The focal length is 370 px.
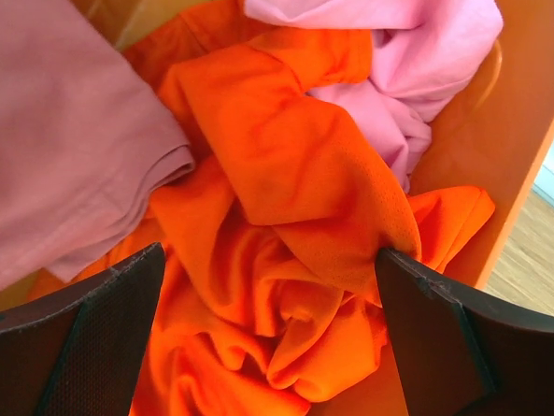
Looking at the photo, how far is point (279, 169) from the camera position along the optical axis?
0.164 metres

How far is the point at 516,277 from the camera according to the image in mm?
356

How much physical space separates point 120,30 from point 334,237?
227mm

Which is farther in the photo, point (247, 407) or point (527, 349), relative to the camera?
point (247, 407)

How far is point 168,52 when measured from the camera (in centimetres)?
25.8

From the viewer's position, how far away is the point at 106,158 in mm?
203

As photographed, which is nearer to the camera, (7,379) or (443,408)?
(7,379)

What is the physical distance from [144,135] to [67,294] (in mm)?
131

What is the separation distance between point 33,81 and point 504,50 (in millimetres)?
246

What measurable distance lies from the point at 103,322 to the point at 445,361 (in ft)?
0.287

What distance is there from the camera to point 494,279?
0.352 m

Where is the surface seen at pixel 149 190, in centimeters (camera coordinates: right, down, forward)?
(-7.1, -1.0, 20.4)

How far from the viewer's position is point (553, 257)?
362mm

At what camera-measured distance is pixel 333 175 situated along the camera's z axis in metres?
0.154

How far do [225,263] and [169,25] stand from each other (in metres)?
0.194

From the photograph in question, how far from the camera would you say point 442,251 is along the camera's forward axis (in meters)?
0.164

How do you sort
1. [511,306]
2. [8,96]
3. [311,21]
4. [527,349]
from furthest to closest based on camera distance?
[311,21] → [8,96] → [511,306] → [527,349]

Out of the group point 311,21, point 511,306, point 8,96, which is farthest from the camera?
point 311,21

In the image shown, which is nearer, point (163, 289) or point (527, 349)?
point (527, 349)

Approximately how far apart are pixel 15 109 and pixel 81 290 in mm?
123

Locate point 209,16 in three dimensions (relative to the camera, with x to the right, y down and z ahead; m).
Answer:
(-0.049, -0.139, 0.265)

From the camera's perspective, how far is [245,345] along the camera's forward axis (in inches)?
6.74

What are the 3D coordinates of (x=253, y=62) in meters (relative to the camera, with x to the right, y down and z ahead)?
(-0.013, -0.080, 0.202)
